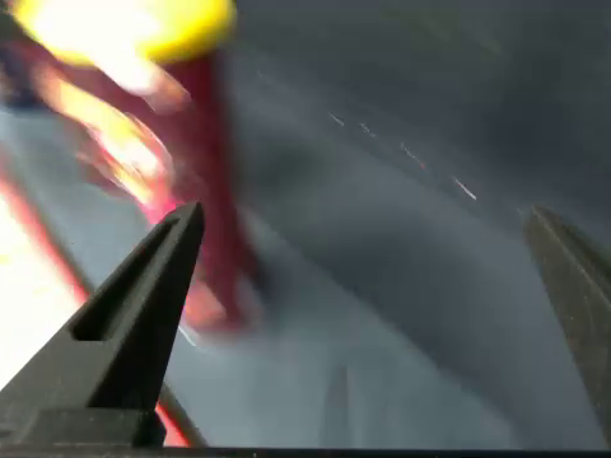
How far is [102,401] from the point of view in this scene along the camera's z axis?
0.069 metres

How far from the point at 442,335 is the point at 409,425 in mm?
67

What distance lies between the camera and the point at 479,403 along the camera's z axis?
9.60 inches

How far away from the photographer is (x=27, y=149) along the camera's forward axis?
0.450 meters

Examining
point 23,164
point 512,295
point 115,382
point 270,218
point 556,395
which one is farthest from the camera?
point 23,164

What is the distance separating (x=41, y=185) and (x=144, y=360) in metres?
0.395

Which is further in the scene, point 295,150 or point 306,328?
point 295,150

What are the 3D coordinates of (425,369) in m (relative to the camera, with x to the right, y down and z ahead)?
(0.077, 0.089, 0.260)

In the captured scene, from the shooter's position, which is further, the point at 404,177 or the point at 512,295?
the point at 404,177

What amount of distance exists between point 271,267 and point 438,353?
134 mm

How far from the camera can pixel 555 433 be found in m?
0.231

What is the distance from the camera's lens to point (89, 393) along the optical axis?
0.067 m

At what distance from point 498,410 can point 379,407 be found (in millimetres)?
71

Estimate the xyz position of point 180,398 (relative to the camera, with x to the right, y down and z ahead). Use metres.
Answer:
(-0.071, 0.098, 0.249)

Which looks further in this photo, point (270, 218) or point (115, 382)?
point (270, 218)

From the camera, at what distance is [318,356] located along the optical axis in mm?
267

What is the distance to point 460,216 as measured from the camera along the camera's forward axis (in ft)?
1.164

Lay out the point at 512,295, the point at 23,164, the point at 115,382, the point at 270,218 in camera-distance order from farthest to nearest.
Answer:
the point at 23,164, the point at 270,218, the point at 512,295, the point at 115,382

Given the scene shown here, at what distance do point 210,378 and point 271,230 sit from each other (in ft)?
0.426

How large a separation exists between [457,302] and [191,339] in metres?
0.185

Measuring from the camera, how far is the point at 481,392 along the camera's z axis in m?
0.249

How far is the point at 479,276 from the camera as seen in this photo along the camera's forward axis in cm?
31.0

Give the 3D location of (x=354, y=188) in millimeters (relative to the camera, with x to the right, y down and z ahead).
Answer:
(46, -36, 380)
